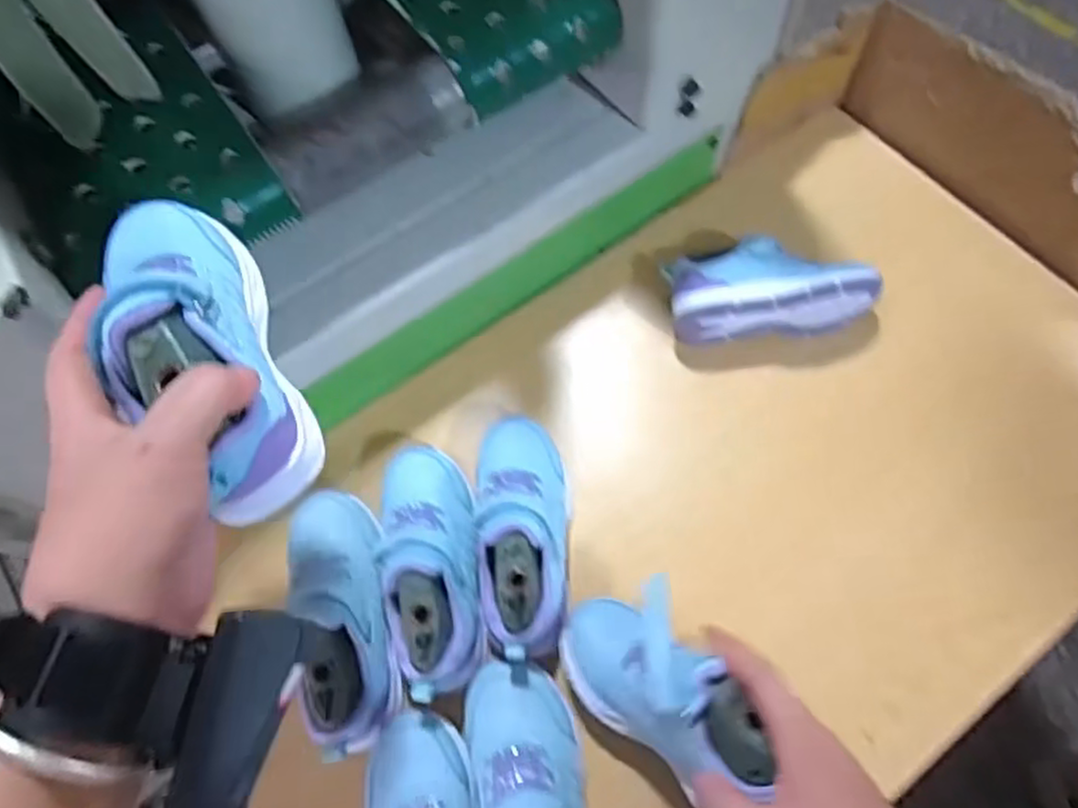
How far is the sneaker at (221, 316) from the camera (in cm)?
33.7
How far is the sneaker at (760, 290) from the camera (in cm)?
63.3
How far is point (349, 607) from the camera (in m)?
0.483
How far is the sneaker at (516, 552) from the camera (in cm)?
54.2
